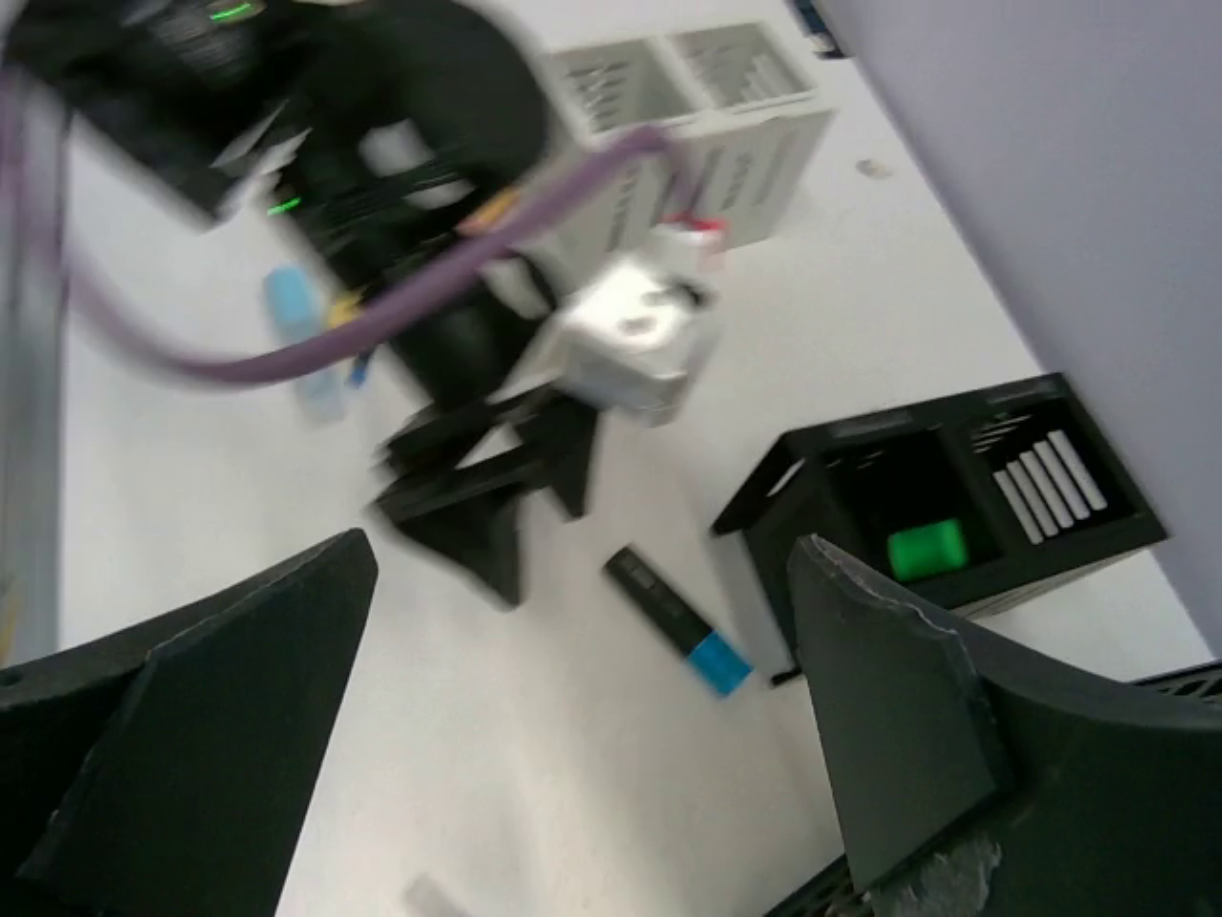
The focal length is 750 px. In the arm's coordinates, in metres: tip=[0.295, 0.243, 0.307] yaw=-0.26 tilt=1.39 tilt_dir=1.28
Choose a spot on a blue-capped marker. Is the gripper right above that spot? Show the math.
Blue-capped marker: at (638, 581)
Where the gripper would land: (498, 756)
Offset right in the picture ≈ 0.074 m
Offset up in the picture ≈ 0.098 m
Picture right, in the arm's axes = (cos(yaw), sin(yaw)) = (cos(-0.26), sin(-0.26)) = (0.966, -0.257)
Picture up, in the arm's axes = (-sin(yaw), cos(yaw)) = (0.257, 0.966)
Move = offset right × picture right + offset up × picture up = 0.074 × (0.966, -0.257) + 0.098 × (0.257, 0.966) = (0.097, 0.076) m
Goal = tip + move = (0.295, 0.243) + (0.097, 0.076) = (0.392, 0.319) m
Length of the move = √(0.097² + 0.076²) = 0.123 m
Lined up (within 0.02 m)? 0.123 ≥ 0.02, so no
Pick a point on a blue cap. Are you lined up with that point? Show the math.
Blue cap: at (715, 658)
Where the gripper would land: (498, 756)
Offset right in the picture ≈ 0.118 m
Offset up in the picture ≈ 0.055 m
Picture right, in the arm's axes = (cos(yaw), sin(yaw)) = (cos(-0.26), sin(-0.26)) = (0.966, -0.257)
Picture up, in the arm's axes = (-sin(yaw), cos(yaw)) = (0.257, 0.966)
Move = offset right × picture right + offset up × picture up = 0.118 × (0.966, -0.257) + 0.055 × (0.257, 0.966) = (0.128, 0.023) m
Goal = tip + move = (0.295, 0.243) + (0.128, 0.023) = (0.423, 0.266) m
Length of the move = √(0.128² + 0.023²) = 0.130 m
Lined up (within 0.02 m)? 0.130 ≥ 0.02, so no
